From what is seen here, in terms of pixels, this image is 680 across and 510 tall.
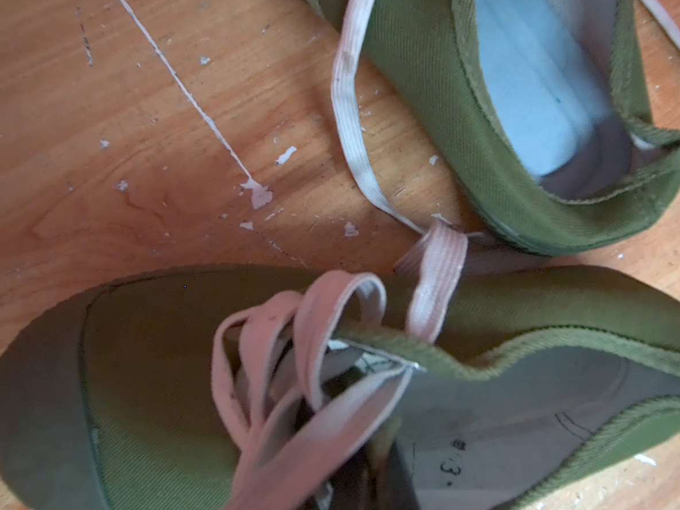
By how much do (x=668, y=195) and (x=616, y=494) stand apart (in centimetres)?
14.7

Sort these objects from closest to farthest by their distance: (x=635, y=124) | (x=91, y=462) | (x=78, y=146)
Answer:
(x=635, y=124), (x=91, y=462), (x=78, y=146)

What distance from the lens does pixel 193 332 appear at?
139mm

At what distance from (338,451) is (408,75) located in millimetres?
107

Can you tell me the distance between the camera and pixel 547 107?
152 millimetres

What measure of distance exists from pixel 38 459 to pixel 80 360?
1.32 inches

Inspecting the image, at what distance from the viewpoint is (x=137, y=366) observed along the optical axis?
13.8cm

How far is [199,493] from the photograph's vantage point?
0.138 metres

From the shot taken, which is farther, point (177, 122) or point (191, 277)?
point (177, 122)

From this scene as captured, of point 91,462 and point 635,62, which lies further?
point 91,462

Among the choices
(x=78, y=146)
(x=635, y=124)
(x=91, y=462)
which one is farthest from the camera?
(x=78, y=146)

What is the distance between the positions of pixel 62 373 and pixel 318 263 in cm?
9.7

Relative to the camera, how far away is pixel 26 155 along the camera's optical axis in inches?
6.81

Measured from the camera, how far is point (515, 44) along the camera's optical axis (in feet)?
0.498

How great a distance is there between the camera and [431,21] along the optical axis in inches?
4.40

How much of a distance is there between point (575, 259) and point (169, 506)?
193 mm

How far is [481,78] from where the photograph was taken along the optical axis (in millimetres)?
114

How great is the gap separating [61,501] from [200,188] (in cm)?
11.5

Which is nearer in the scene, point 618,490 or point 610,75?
point 610,75

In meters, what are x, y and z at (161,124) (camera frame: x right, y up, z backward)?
(-0.077, 0.054, -0.174)

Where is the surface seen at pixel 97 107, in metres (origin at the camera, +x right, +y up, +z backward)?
(-0.103, 0.060, -0.173)

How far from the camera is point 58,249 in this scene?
17.5cm

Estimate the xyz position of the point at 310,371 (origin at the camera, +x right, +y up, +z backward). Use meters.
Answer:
(-0.006, -0.025, -0.090)
